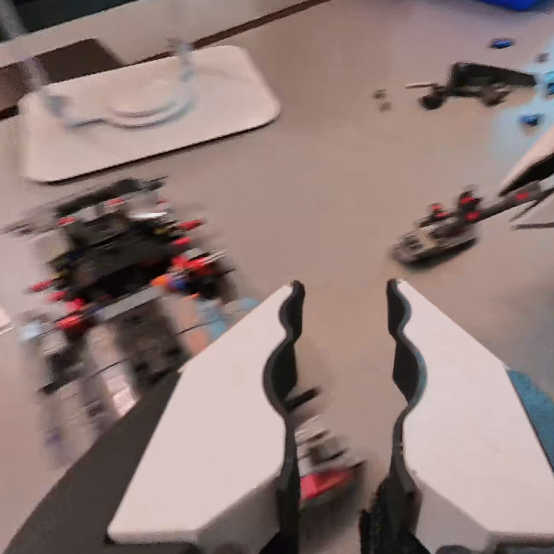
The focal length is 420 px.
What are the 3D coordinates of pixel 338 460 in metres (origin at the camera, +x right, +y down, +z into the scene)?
(0.028, 0.083, 0.179)

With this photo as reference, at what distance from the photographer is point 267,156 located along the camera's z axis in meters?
0.387

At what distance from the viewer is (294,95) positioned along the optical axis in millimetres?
443

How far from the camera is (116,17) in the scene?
61.6cm

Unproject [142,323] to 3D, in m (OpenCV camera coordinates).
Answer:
(-0.060, 0.023, 0.207)

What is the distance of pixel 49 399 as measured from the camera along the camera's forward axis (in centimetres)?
21.4

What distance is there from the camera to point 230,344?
10.4cm

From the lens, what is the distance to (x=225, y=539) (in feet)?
0.204

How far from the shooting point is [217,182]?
37.2cm

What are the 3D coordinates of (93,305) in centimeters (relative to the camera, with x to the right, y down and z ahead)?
(-10.4, 1.9, 26.7)

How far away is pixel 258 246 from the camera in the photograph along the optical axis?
0.317 meters

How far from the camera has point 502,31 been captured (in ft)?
1.551
